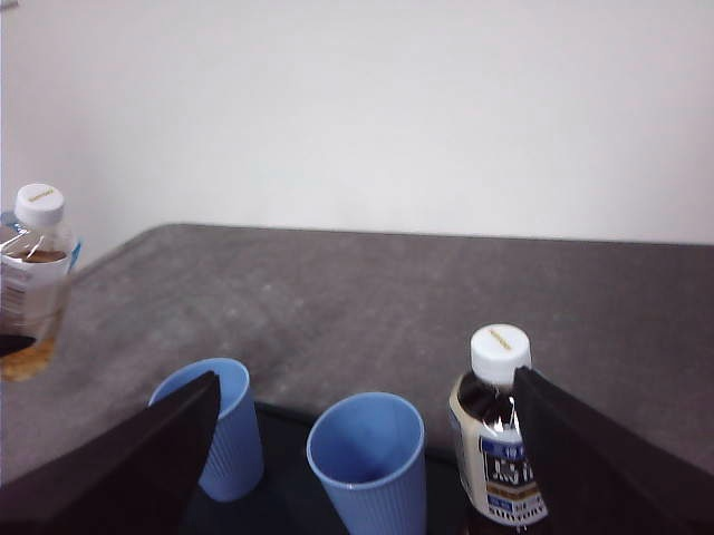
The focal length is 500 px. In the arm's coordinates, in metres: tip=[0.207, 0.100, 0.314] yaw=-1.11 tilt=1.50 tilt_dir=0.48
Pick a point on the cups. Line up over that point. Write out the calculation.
Cups: at (369, 461)
Spot straight below the gripper: below the image
Gap right in the image ≈ -0.047 m
Gap up in the image ≈ 0.198 m
Image right, in the arm's axes = (cos(yaw), sin(yaw)) = (cos(-1.11), sin(-1.11)) = (0.445, -0.896)
Image up, in the arm's axes = (-sin(yaw), cos(yaw)) = (0.896, 0.445)
Move = gap right × image right + gap up × image up = -0.047 × (0.445, -0.896) + 0.198 × (0.896, 0.445) = (0.156, 0.130) m
New position = tip + move = (0.207, 0.100) + (0.156, 0.130) = (0.363, 0.230) m
Distance to move = √(0.156² + 0.130²) = 0.203 m
Lined up before the move (within 0.02 m)? 0.203 ≥ 0.02, so no
